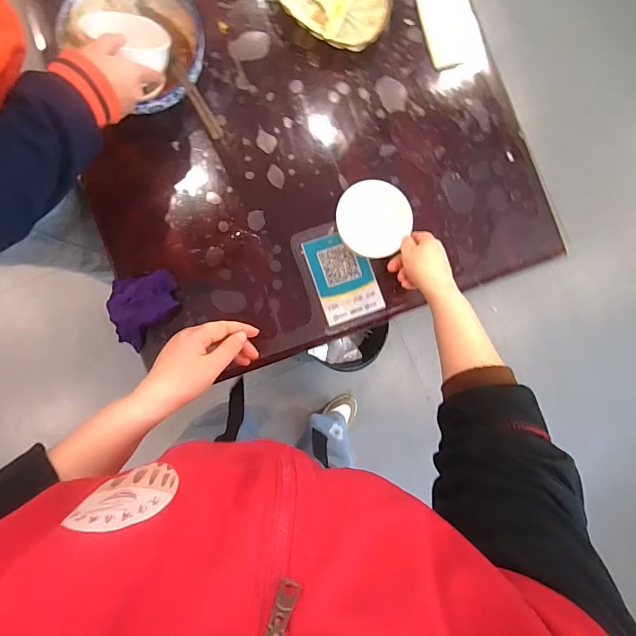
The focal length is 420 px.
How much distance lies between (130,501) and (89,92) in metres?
0.440

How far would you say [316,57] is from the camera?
65.6 cm

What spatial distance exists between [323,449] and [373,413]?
742 millimetres

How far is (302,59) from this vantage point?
65.6 cm

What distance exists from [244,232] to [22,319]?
39.79 inches

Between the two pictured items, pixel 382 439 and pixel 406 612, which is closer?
pixel 406 612

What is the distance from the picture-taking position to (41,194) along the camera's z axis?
1.426 ft

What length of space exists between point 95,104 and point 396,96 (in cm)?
43.5

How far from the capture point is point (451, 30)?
0.664 meters

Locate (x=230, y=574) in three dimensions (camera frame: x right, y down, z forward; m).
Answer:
(-0.044, 0.130, 0.213)

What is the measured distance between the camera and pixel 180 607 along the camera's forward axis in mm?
193

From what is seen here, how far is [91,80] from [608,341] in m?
1.848

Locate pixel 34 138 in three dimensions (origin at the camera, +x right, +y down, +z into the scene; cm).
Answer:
(-28.1, -17.8, 41.9)

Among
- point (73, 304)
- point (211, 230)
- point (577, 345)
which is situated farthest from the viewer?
point (577, 345)

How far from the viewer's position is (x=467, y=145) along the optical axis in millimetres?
658

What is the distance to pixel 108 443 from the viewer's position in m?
0.369

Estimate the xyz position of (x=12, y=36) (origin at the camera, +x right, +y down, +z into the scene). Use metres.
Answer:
(-0.309, -0.284, 0.428)

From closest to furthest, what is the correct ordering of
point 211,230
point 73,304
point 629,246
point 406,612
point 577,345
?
point 406,612, point 211,230, point 73,304, point 629,246, point 577,345

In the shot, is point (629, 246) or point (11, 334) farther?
point (629, 246)

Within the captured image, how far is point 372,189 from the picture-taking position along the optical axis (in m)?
0.589

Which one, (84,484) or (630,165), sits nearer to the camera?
(84,484)

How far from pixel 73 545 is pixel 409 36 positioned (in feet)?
2.517

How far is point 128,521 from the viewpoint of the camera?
0.226 m
